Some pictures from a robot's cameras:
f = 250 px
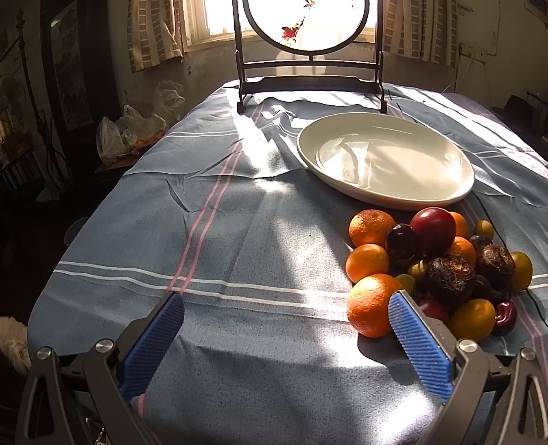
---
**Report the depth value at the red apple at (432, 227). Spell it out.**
One hundred sixty-five millimetres

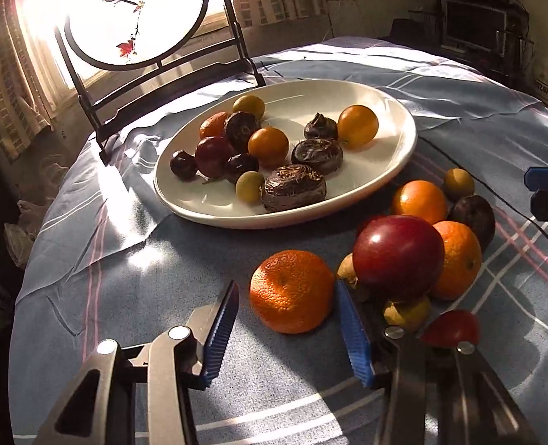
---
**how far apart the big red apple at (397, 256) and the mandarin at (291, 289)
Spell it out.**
Forty-nine millimetres

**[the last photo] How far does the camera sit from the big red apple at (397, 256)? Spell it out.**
Eighty-seven millimetres

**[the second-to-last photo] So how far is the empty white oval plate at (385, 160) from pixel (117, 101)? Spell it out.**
One thousand five hundred seventy-three millimetres

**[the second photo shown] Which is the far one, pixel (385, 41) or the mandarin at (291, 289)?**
Pixel (385, 41)

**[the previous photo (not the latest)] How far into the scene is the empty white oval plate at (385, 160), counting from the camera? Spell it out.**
Three hundred thirty millimetres

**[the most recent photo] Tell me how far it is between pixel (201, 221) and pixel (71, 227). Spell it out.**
Two hundred fifty-two millimetres

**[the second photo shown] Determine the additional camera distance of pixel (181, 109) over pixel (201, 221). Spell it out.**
Two hundred ninety-three millimetres

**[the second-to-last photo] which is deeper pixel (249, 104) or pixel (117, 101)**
Pixel (117, 101)

